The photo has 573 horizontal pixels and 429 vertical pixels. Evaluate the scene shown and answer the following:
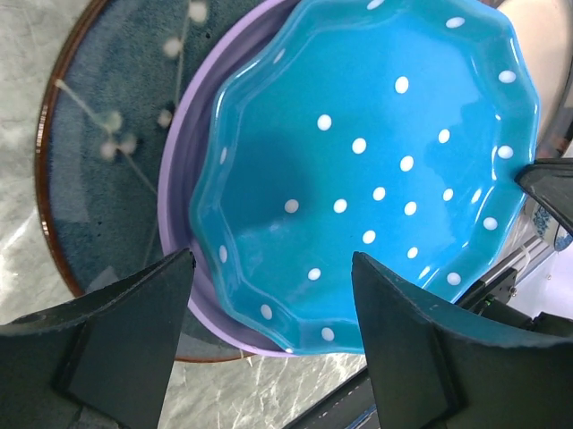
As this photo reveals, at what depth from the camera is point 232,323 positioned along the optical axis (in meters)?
0.176

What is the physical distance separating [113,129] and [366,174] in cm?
13.0

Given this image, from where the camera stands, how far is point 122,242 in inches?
7.48

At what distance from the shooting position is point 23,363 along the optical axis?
0.055 meters

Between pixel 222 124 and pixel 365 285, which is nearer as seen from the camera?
pixel 365 285

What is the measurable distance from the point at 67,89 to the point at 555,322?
56.1 cm

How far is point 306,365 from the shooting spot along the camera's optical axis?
13.22 inches

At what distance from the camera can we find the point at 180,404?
0.856ft

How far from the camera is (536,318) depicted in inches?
18.77

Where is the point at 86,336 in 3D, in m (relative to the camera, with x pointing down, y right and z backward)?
(0.025, -0.041, -0.072)

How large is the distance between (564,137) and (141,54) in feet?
1.227

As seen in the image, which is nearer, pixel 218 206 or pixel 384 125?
pixel 218 206

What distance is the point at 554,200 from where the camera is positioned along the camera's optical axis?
20.1cm

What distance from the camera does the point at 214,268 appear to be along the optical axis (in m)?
0.158

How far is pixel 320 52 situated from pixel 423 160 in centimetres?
8.6

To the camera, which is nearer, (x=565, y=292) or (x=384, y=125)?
(x=384, y=125)

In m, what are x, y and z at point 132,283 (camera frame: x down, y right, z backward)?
(0.020, -0.045, -0.102)

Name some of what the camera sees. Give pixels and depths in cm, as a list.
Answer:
- lavender plate (179, 170): 14.9 cm
- dark teal plate (94, 170): 17.0 cm
